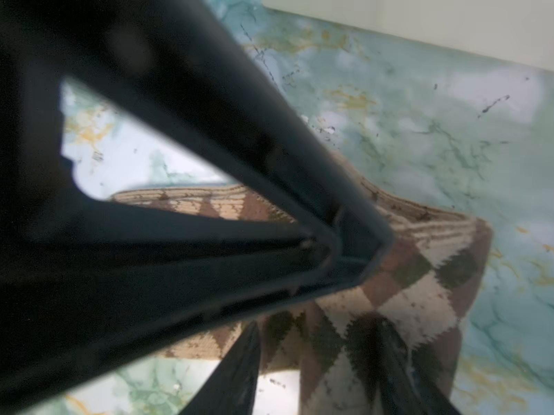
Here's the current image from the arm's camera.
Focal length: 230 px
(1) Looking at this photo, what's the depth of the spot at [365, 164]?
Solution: Around 10.7 cm
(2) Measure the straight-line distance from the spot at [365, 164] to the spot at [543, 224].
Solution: Around 7.6 cm
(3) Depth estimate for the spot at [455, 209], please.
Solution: Around 9.1 cm
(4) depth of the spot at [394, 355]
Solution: Around 6.8 cm
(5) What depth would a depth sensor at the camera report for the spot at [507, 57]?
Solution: Around 8.3 cm
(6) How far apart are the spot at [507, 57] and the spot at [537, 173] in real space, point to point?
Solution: Around 4.9 cm
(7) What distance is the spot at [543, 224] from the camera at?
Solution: Around 7.8 cm
